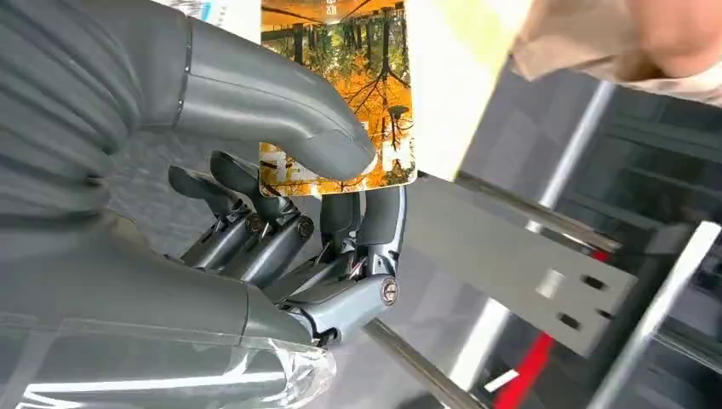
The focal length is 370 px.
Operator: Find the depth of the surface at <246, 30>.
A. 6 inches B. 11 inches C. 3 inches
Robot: B. 11 inches
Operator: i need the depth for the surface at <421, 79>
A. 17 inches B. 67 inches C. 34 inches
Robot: A. 17 inches
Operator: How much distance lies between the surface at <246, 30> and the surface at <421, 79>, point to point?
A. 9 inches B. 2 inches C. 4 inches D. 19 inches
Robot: A. 9 inches
